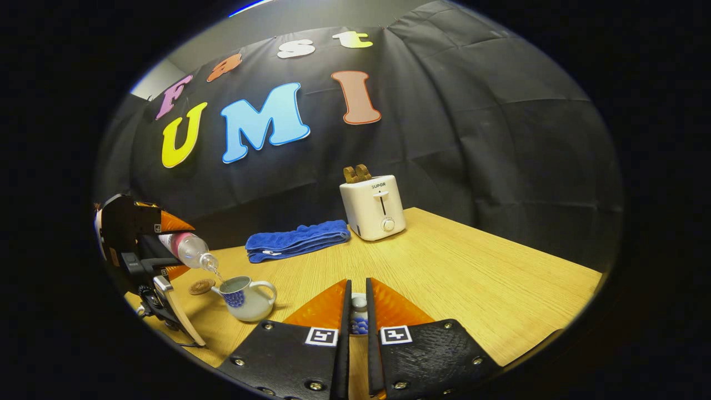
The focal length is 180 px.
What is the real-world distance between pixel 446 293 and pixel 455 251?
124 millimetres

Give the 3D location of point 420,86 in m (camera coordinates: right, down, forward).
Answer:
(0.280, -0.591, 0.578)

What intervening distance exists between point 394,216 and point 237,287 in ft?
1.246

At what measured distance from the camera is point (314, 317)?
0.083 metres

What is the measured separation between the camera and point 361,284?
260mm

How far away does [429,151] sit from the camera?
0.628m

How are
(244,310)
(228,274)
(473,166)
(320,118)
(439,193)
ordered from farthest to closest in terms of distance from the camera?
1. (439,193)
2. (320,118)
3. (473,166)
4. (228,274)
5. (244,310)

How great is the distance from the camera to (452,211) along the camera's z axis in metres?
0.632

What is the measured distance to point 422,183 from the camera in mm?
679

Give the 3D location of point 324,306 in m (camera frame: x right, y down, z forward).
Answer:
(-0.021, 0.076, 0.098)

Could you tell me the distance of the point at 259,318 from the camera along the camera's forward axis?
0.575 ft

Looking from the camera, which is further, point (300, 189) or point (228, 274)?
point (300, 189)

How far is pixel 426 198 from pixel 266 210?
0.623 m

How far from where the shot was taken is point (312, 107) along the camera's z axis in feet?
1.887

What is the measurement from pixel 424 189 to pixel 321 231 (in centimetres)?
44.4

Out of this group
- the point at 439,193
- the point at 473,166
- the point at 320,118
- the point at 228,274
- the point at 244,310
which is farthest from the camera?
the point at 439,193

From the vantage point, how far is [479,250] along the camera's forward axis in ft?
0.852

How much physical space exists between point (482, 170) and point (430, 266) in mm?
464

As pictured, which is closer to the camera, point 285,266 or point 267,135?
point 285,266

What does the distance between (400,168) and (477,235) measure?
0.447 metres

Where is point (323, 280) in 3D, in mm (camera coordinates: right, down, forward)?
(-61, 156, 294)

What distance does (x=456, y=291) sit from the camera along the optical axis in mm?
180

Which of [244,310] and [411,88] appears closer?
[244,310]
